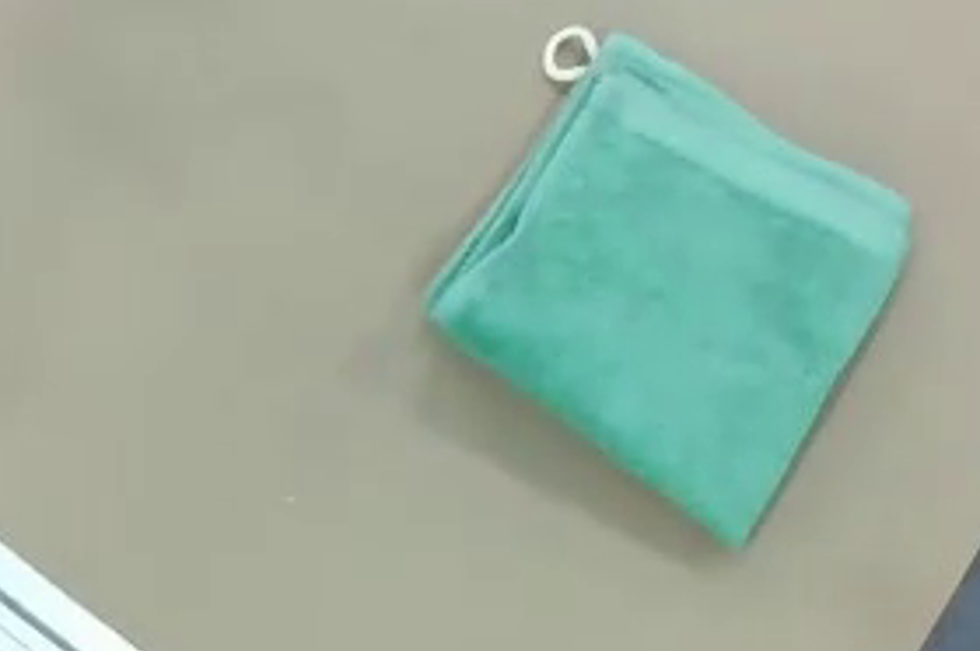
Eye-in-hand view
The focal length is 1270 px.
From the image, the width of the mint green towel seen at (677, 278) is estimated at 169 mm.
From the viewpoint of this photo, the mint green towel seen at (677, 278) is 554 mm away.
